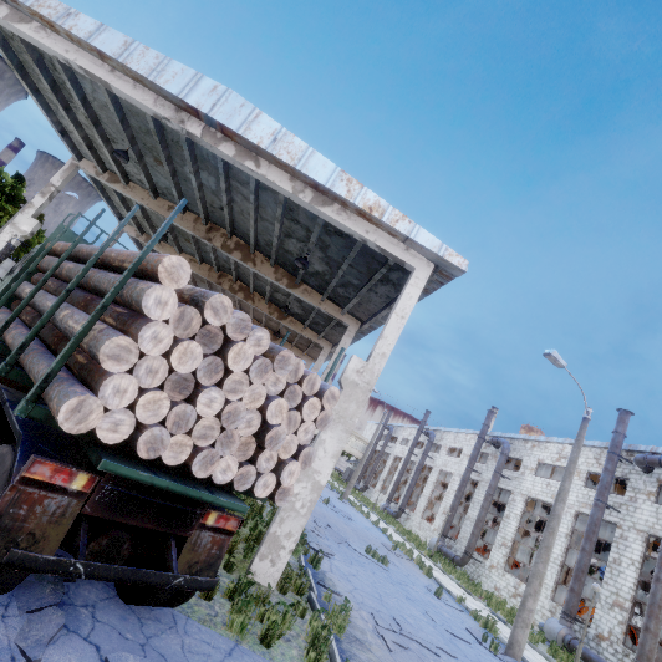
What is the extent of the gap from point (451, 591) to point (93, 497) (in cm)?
1965

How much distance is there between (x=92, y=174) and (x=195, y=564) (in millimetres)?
16278

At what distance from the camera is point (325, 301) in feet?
54.5

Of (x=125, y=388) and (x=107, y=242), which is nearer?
(x=125, y=388)

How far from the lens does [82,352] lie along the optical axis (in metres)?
4.27

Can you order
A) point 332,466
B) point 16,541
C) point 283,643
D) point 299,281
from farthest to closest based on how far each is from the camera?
point 299,281, point 332,466, point 283,643, point 16,541

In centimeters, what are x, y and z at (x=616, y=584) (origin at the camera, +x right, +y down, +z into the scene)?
(1413, 1247, 2037)

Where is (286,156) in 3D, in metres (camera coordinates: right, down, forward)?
(-1.06, -4.21, 9.35)

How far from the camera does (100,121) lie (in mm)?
12568

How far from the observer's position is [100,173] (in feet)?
51.8

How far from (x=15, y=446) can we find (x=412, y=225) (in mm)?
8483

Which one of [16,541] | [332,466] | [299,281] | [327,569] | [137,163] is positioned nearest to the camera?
[16,541]

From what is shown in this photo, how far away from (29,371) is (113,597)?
297cm

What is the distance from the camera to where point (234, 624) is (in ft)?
18.4

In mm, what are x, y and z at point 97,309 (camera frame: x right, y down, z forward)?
(-2251, -220, 3824)

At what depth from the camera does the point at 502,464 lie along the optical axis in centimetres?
3142

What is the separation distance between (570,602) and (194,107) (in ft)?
88.3

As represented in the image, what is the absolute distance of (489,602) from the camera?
21.8 metres

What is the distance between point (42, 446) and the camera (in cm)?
407

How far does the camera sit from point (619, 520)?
21845 millimetres

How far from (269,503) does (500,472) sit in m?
22.3

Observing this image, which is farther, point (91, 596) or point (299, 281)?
point (299, 281)

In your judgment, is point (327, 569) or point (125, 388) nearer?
point (125, 388)
